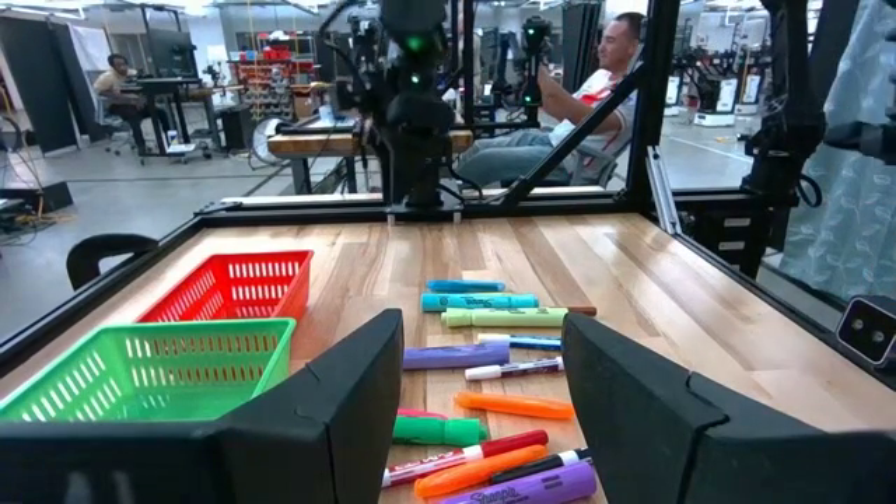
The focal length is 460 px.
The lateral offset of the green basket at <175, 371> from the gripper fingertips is 22.9cm to the left.
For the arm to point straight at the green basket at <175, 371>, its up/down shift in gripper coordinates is 15.2cm down.
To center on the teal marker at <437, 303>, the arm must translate left.
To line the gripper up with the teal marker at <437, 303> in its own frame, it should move 2.5cm to the left and 15.1cm down.
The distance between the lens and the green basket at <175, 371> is 35.7cm.
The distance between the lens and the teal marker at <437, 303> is 47.4cm.
